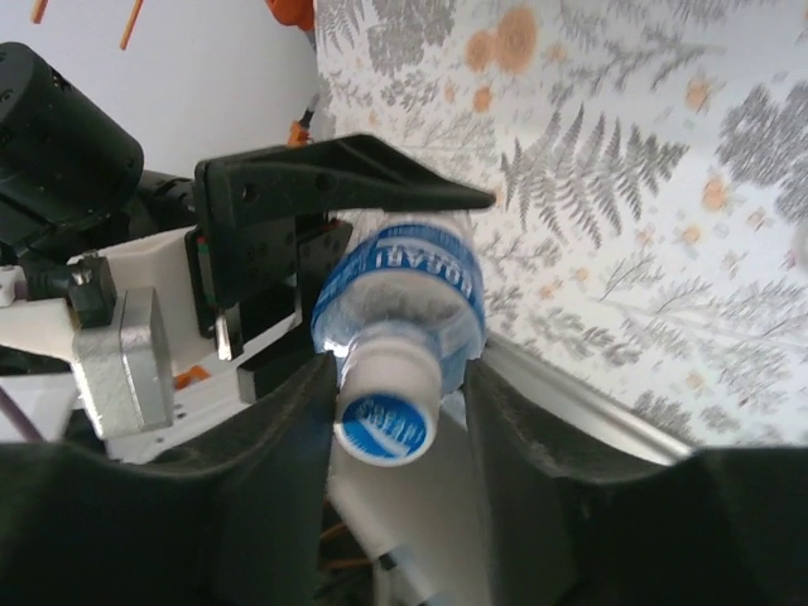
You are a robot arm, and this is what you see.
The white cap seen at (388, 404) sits 0.6 inches from the gripper's fingertips.
